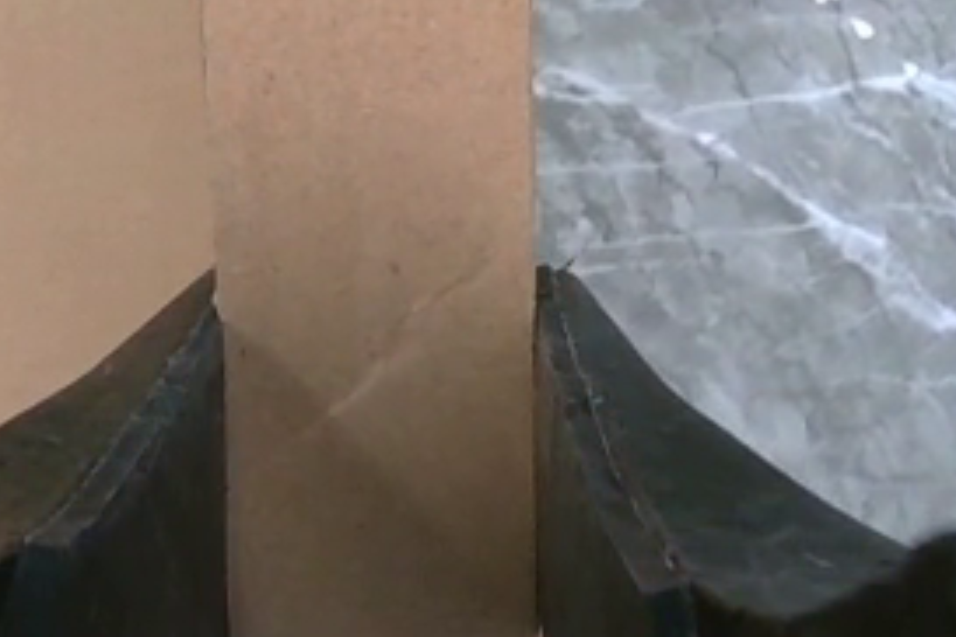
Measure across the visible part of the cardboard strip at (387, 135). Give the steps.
Physical size ≈ 2.8 cm
Edges: (216, 139), (528, 132)
Size in pixels = √((528 − 216)² + (139 − 132)²) = 312 px
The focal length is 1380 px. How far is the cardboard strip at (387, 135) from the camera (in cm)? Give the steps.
Distance = focal length × physical size ÷ size in pixels = 1380 × 2.8 ÷ 312 = 12.4 cm
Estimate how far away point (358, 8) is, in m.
0.123
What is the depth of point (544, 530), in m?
0.117
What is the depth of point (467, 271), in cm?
12.7
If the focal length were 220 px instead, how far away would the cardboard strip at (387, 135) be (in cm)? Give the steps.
Distance = focal length × physical size ÷ size in pixels = 220 × 2.8 ÷ 312 = 2.0 cm
